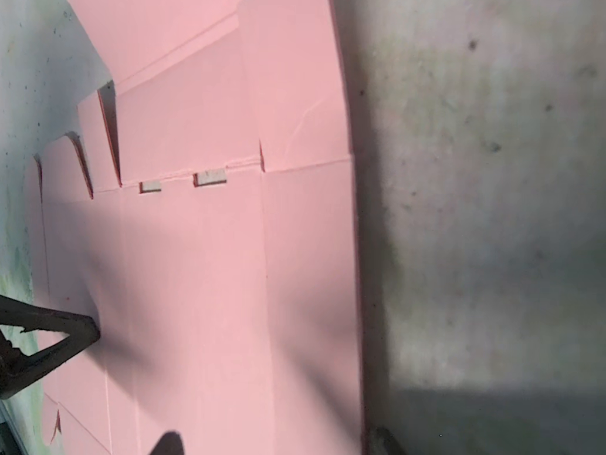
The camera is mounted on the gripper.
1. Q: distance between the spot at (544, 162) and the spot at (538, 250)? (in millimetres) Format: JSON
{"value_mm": 15}
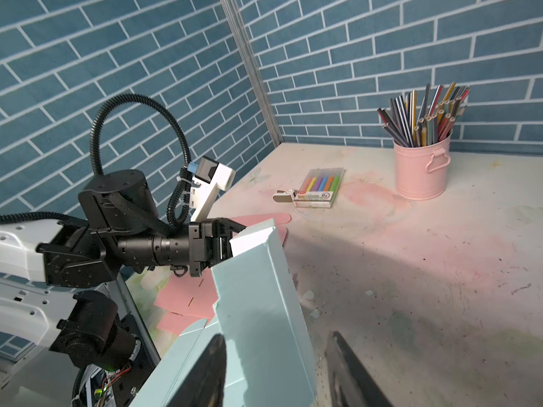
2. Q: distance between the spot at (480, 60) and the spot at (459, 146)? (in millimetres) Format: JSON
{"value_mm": 176}
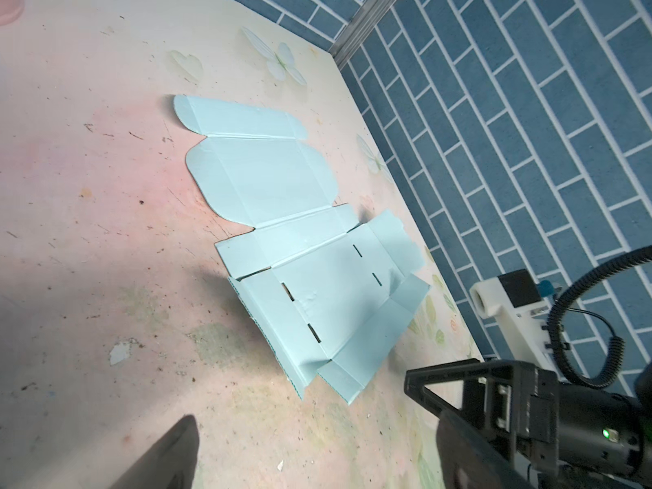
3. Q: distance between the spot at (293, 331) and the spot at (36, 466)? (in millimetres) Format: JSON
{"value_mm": 168}
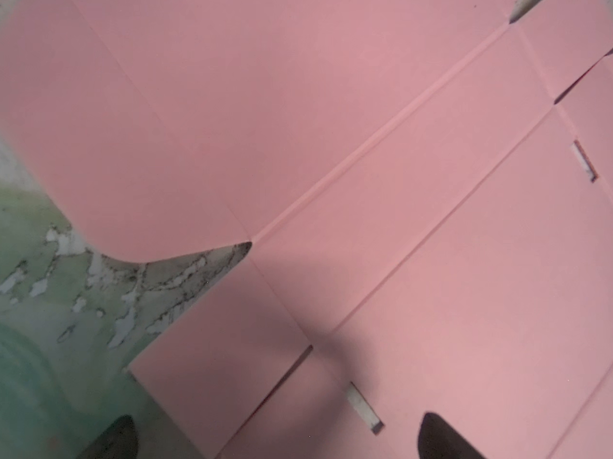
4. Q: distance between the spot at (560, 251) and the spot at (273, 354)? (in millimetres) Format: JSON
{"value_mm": 134}
